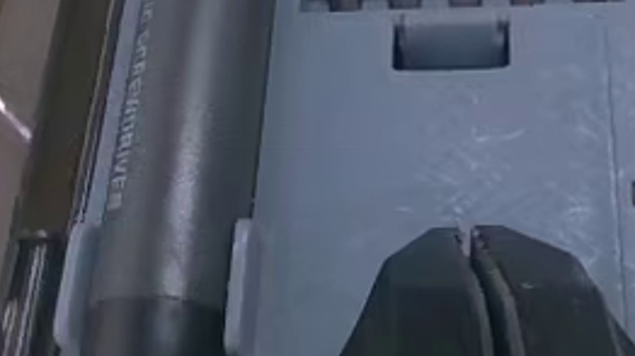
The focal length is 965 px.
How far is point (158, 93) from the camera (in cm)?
10.8
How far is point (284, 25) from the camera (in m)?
0.12
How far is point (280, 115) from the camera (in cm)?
11.4
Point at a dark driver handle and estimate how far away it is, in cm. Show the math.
Position in the image: (183, 61)
Endpoints: (152, 11), (271, 25)
Span in pixels = √((271 - 152)² + (25 - 11)²) = 120 px
True span ≈ 1.4 cm
Distance = focal length × true span / span in pixels = 965 × 1.4 / 120 = 11.3 cm
